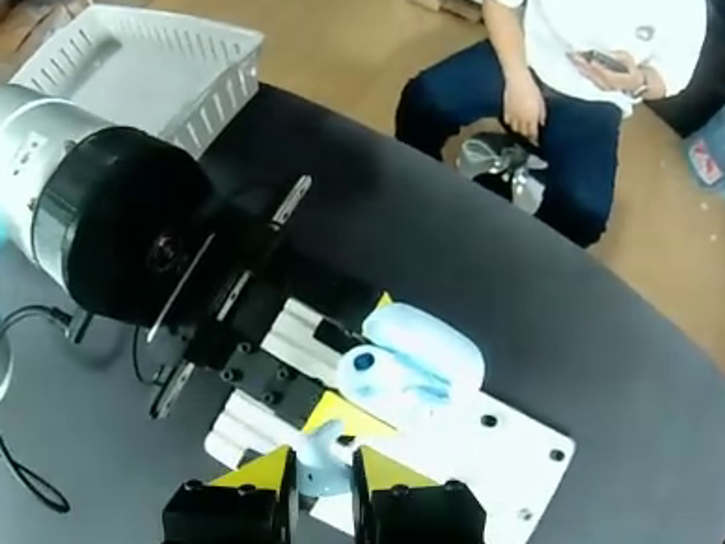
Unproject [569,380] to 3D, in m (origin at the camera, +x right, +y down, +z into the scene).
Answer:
(0.200, 0.099, 0.331)

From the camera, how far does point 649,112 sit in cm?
146.7

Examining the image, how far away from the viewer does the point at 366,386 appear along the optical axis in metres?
0.143

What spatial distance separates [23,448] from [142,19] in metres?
0.534

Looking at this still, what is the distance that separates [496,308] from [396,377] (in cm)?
23.4

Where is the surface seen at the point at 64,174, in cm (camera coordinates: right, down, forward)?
(-9.5, -3.4, 9.8)

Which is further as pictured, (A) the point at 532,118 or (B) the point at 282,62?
(B) the point at 282,62

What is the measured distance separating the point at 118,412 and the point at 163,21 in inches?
17.66

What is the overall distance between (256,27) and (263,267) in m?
1.737

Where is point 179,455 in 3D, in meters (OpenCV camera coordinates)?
(-0.158, 0.158, 0.290)

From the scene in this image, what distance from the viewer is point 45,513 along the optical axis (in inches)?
9.97

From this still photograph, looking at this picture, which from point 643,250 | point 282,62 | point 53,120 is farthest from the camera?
point 282,62

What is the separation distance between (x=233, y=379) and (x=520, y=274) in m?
0.293

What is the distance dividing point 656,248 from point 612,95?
0.808 meters

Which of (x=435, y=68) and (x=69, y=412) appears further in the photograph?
(x=435, y=68)

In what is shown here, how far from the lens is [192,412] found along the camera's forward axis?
0.994 ft

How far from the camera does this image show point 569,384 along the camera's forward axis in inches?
12.98

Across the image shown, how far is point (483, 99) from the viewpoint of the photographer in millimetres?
783

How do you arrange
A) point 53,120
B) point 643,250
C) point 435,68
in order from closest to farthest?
1. point 53,120
2. point 435,68
3. point 643,250

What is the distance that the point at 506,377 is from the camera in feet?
1.079

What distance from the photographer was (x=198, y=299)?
16.0cm

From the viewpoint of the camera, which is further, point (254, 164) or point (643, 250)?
point (643, 250)

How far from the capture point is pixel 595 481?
11.82 inches
